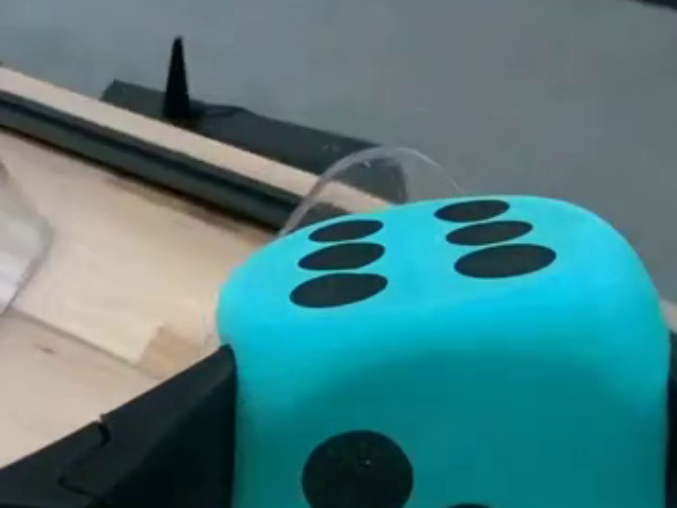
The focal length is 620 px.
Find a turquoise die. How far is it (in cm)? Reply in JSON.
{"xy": [443, 329], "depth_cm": 8.9}
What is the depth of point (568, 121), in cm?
146.0
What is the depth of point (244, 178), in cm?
34.7
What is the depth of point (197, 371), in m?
0.095
